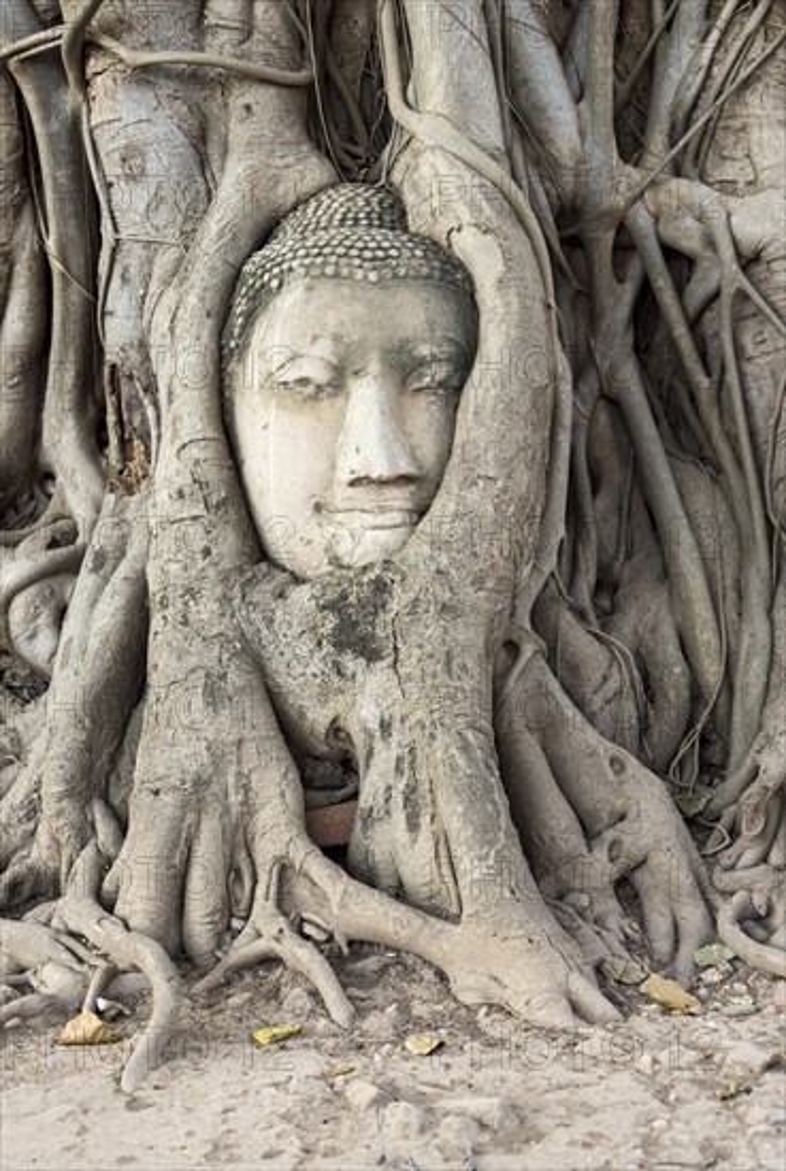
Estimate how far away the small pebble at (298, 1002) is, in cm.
274.2
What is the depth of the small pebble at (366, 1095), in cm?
233.6
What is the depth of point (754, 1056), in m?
2.475
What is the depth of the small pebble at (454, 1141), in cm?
223.6
